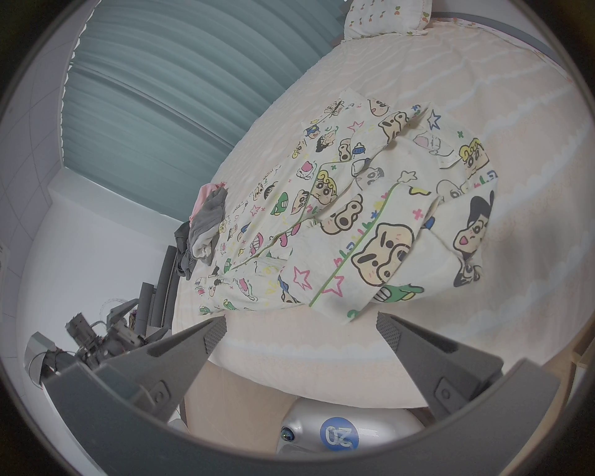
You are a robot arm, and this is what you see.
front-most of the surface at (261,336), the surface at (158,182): The surface at (261,336).
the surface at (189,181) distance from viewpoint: 173 cm.
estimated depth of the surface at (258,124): 88 cm.
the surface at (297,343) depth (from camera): 17 cm.
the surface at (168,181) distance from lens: 165 cm.
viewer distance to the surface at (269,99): 114 cm.
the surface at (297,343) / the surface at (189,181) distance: 224 cm.
